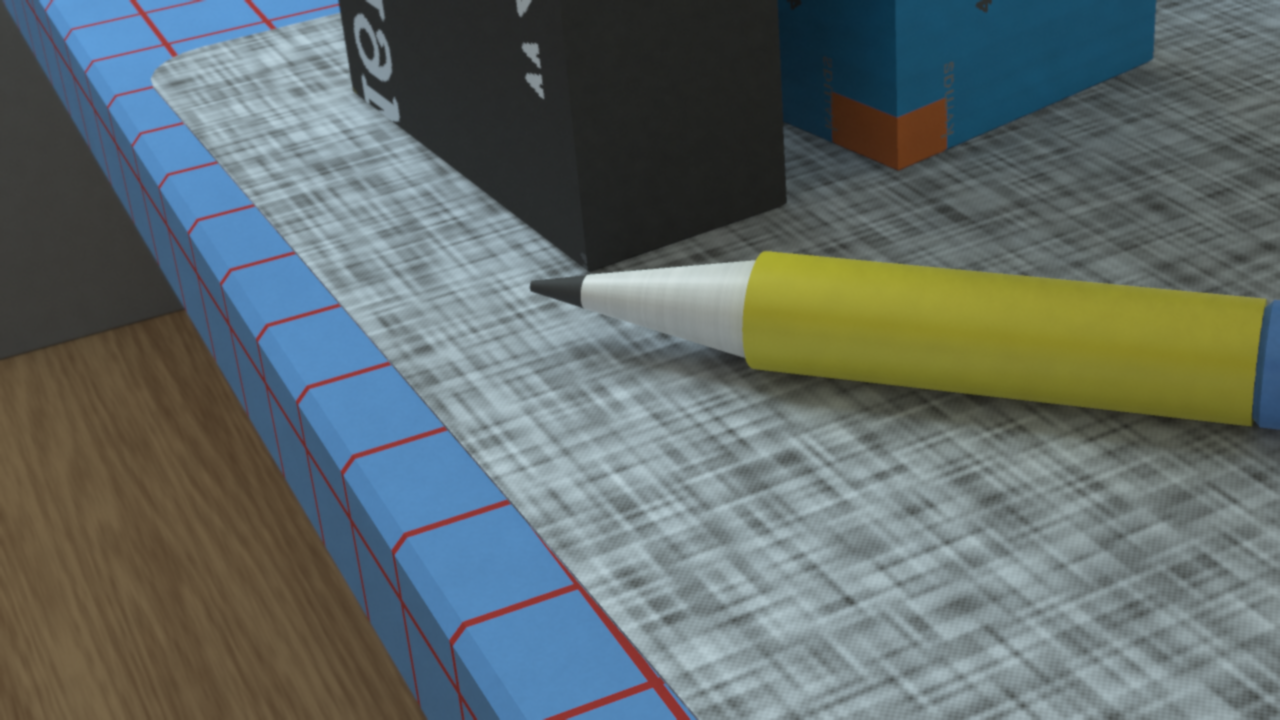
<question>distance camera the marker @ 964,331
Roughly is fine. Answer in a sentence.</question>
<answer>The picture puts the marker @ 964,331 at a depth of 27 cm.</answer>
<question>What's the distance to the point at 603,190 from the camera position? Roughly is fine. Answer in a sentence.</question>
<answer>Looking through the camera, the point at 603,190 is about 31 cm away.</answer>
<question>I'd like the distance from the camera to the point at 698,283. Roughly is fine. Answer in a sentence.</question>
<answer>The distance from the camera to the point at 698,283 is 29 cm.</answer>
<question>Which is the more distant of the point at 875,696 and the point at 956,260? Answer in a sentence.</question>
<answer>Seen from the camera, of the point at 875,696 and the point at 956,260 the further one is the point at 956,260.</answer>
